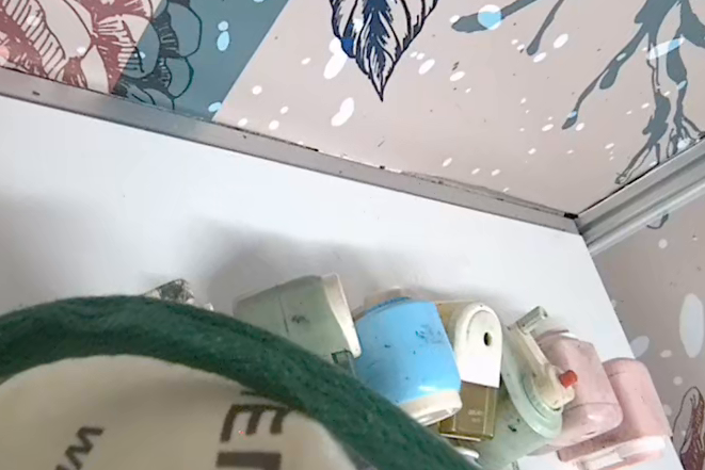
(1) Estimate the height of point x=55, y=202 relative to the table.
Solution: 0.0 centimetres
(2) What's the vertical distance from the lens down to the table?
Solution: 33.5 centimetres
